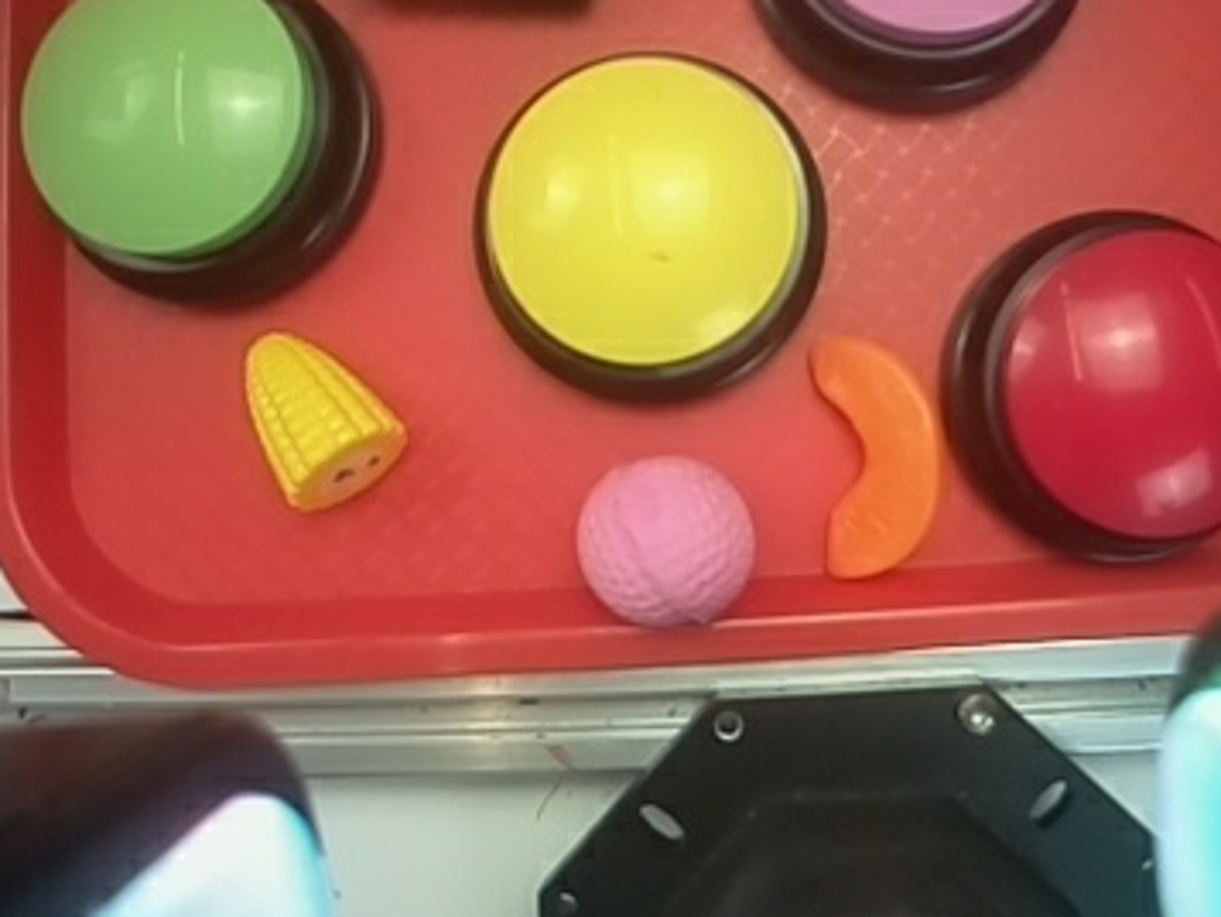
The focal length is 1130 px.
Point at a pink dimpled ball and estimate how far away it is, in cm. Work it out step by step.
Position in the image: (668, 542)
Opposite edges: (576, 540), (754, 540)
Span in pixels = 754 - 576 = 178 px
Real span ~ 4.0 cm
Distance from the camera = focal length * real span / span in pixels = 1130 * 4.0 / 178 = 25.4 cm
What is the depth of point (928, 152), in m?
0.293
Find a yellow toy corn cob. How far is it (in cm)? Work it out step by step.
Position in the image: (319, 415)
Opposite edges: (248, 364), (371, 488)
Span in pixels = sqrt((371 - 248)**2 + (488 - 364)**2) = 175 px
Real span ~ 4.1 cm
Distance from the camera = focal length * real span / span in pixels = 1130 * 4.1 / 175 = 26.5 cm
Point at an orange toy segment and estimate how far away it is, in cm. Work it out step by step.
Position in the image: (880, 460)
Opposite edges: (873, 344), (888, 569)
Span in pixels = sqrt((888 - 873)**2 + (569 - 344)**2) = 225 px
Real span ~ 5.6 cm
Distance from the camera = focal length * real span / span in pixels = 1130 * 5.6 / 225 = 28.1 cm
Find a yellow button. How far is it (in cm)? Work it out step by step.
Position in the image: (648, 217)
Opposite edges: (480, 227), (822, 227)
Span in pixels = 822 - 480 = 342 px
Real span ~ 7.9 cm
Distance from the camera = focal length * real span / span in pixels = 1130 * 7.9 / 342 = 26.1 cm
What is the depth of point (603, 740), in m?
0.281
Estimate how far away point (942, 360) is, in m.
0.289
